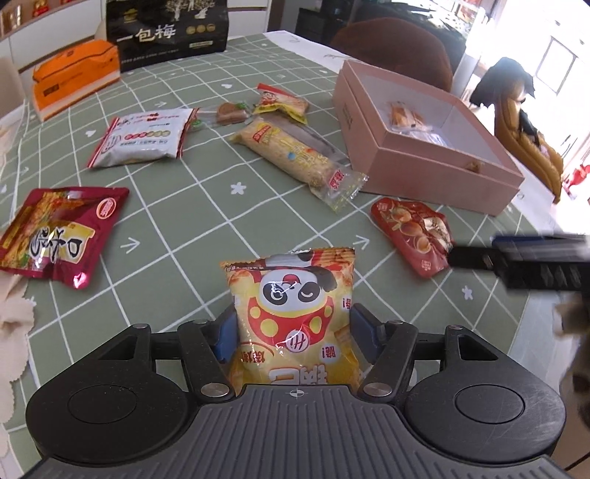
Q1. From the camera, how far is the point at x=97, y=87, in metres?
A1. 0.306 m

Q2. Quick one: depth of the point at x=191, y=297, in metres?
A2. 0.167 m

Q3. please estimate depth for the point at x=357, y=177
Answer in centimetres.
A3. 23.3 cm

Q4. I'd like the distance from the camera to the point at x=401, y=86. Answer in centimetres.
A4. 33.6 cm

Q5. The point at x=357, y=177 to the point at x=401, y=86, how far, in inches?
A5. 8.9 in

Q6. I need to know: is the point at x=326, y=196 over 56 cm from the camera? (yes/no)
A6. No

